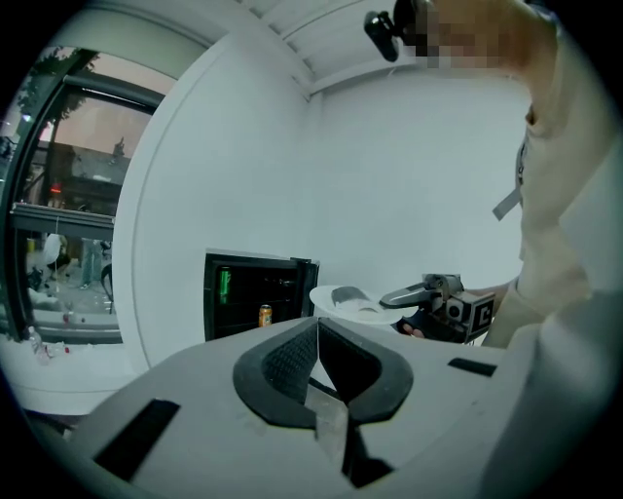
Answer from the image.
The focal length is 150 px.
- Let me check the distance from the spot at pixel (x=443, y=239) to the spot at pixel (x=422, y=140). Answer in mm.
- Close to 652 mm.
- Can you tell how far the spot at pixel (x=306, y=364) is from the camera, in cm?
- Around 8.7 cm.
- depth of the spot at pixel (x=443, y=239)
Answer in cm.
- Maybe 62.4 cm.
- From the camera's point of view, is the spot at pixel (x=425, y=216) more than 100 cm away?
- no
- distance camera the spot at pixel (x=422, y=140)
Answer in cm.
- Depth: 68.8 cm.
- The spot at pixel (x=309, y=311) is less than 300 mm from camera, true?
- no
